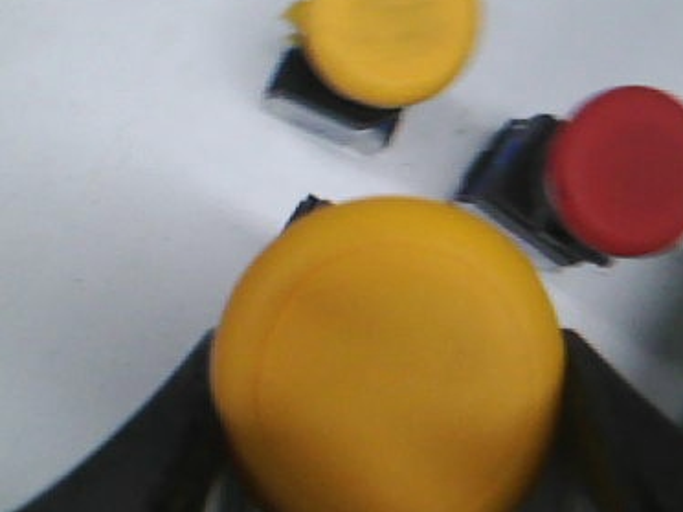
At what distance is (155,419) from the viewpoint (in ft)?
0.327

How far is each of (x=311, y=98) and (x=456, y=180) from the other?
0.061 metres

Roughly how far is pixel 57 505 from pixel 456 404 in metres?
0.043

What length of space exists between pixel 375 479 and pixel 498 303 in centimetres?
2.4

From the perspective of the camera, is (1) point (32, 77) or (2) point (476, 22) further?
(1) point (32, 77)

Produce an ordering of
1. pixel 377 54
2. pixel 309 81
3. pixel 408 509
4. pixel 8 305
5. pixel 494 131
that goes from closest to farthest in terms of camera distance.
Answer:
pixel 408 509, pixel 377 54, pixel 309 81, pixel 8 305, pixel 494 131

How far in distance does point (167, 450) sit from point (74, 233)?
0.162 metres

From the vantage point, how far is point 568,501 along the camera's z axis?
0.104 metres

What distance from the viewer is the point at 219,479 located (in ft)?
0.324

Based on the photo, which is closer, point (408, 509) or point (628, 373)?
point (408, 509)

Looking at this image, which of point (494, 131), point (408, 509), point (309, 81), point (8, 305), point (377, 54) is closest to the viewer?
point (408, 509)

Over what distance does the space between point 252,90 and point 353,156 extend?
3.4 cm

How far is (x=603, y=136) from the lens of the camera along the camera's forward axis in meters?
0.190

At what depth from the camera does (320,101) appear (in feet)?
0.729

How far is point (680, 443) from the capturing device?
0.300 ft

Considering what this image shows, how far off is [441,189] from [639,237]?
80mm

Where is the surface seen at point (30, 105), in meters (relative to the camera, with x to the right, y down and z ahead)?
(-0.083, -0.040, 0.242)

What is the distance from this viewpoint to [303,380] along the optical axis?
0.102 m

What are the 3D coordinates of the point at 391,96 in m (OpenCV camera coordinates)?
(0.010, -0.033, 0.184)

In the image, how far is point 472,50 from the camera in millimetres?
187

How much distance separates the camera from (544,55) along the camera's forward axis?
269 millimetres

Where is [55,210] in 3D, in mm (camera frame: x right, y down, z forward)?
(-75, -12, 242)
